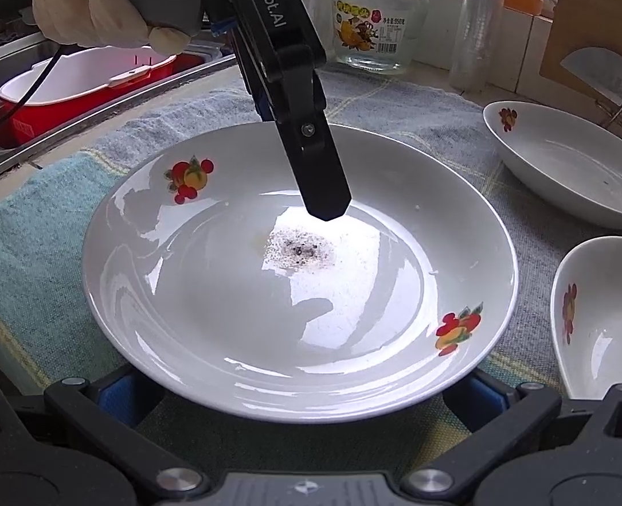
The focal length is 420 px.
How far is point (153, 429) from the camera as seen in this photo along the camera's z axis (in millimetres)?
137

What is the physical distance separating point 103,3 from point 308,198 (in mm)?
125

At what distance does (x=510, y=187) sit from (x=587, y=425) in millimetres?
251

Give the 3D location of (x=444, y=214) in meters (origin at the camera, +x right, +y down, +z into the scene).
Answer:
(0.060, -0.017, 0.186)

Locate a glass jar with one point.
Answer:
[378,13]

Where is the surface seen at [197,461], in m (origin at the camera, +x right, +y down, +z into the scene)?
(-0.039, 0.071, 0.130)

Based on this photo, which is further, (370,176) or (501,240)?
(370,176)

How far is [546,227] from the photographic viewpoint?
25.1 centimetres

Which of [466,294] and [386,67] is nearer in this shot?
[466,294]

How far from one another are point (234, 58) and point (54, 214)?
30.8cm

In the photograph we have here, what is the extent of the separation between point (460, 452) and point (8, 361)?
195mm

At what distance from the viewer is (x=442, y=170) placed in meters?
0.193

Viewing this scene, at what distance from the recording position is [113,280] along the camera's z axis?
0.138 m

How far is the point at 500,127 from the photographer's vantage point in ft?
1.069

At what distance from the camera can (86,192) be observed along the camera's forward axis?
24.6cm

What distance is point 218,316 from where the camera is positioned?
156 mm

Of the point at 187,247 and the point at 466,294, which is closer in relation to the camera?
the point at 466,294

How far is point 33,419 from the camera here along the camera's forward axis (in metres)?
0.074
